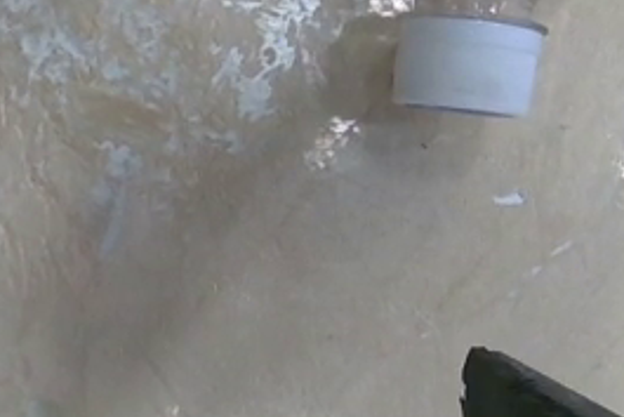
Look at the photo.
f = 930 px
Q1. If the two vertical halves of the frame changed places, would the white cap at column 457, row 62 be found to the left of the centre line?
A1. Yes.

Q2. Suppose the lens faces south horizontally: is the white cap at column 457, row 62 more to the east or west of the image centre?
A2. West.

